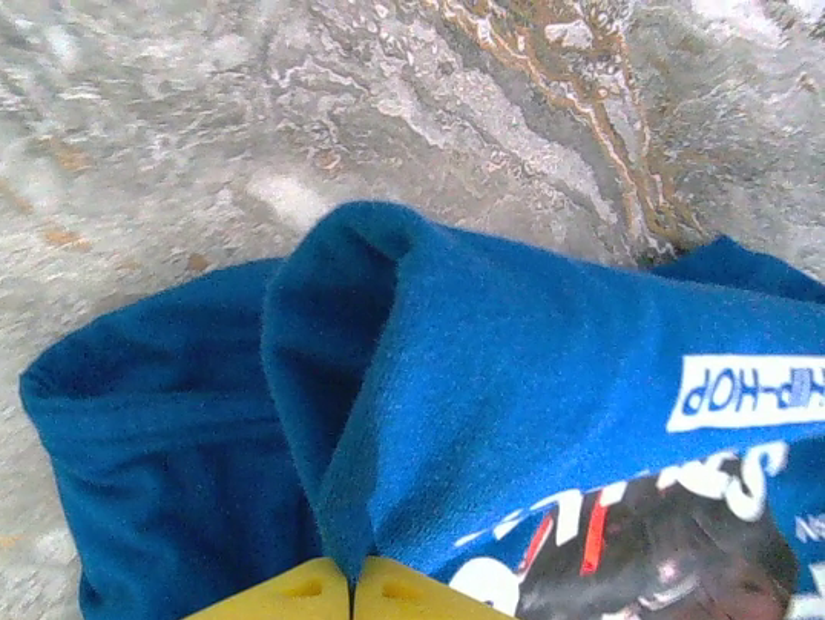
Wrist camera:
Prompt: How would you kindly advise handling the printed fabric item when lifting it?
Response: Pinch an edge firmly and lift gently

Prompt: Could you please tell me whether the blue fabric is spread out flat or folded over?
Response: The blue fabric is folded over and bunched up.

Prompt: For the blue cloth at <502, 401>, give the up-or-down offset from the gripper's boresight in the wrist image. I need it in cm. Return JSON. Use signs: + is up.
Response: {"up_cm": 2.3}

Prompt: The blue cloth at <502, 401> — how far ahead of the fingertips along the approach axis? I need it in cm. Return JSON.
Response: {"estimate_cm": 2.2}

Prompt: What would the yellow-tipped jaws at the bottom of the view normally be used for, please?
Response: Gripping and picking things up

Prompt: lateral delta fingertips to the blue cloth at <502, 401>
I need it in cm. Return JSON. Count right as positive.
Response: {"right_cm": 2.6}

